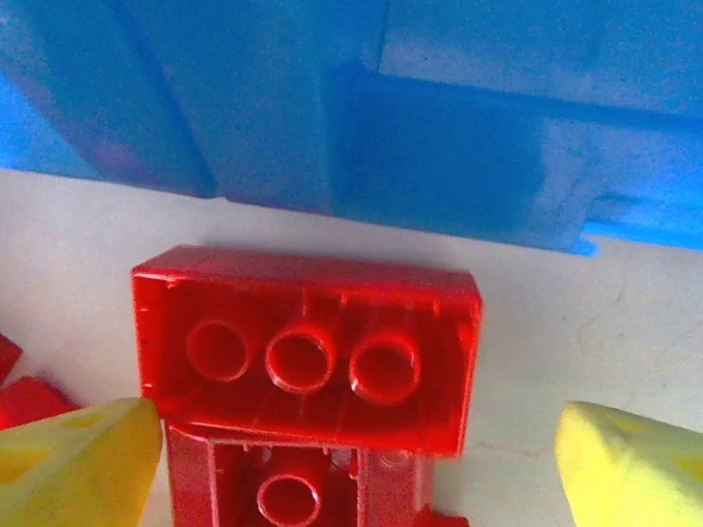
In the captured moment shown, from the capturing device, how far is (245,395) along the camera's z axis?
95mm

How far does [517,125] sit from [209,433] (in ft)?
0.292

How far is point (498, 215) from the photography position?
0.336 feet

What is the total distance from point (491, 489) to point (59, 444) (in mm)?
97

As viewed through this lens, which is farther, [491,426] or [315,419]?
[491,426]

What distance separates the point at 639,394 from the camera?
0.110 metres

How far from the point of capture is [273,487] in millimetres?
99

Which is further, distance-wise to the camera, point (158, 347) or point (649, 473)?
point (158, 347)

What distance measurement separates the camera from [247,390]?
0.314ft

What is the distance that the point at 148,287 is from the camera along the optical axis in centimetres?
9.1

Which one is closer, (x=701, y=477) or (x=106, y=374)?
(x=701, y=477)

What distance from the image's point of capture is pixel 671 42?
0.093m

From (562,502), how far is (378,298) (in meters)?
0.078

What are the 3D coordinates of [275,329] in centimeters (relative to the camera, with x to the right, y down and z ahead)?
(-1.5, 1.3, 9.3)

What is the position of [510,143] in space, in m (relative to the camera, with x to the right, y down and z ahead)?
(0.033, -0.025, 0.098)

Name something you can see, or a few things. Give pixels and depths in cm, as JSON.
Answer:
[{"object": "upside-down red brick", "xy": [309, 351], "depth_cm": 9.3}]

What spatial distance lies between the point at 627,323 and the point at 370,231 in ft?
0.205

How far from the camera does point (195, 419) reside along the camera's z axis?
9.3 centimetres
